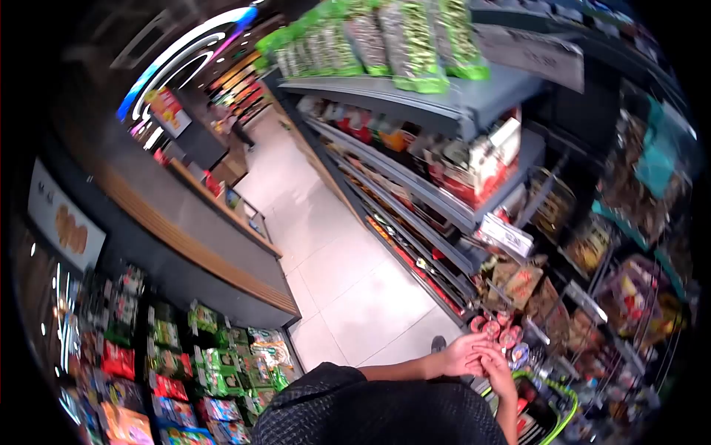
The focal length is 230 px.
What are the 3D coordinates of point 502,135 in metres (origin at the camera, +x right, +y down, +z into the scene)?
(0.257, -0.166, 0.330)

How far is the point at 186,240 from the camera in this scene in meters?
1.13

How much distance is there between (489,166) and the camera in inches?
14.31

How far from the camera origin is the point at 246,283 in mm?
1501

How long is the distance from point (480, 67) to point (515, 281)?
25.21 inches

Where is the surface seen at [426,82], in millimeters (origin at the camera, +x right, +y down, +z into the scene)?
(99, -218, 285)

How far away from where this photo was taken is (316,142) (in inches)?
55.34

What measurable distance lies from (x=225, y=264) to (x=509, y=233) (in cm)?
162.2

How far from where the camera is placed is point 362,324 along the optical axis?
66.24 inches

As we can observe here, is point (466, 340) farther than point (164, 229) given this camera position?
No

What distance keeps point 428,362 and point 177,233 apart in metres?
1.47

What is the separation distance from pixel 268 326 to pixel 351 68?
76.80 inches

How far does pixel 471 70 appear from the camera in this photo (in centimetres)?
27.6

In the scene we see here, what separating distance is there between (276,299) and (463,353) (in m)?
1.69

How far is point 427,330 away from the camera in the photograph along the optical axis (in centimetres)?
142.7

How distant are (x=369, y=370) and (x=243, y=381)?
1236 millimetres

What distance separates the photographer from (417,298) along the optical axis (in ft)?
5.32

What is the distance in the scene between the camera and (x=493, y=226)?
352mm

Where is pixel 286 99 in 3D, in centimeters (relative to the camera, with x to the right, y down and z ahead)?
(-42.8, -73.2, 111.1)
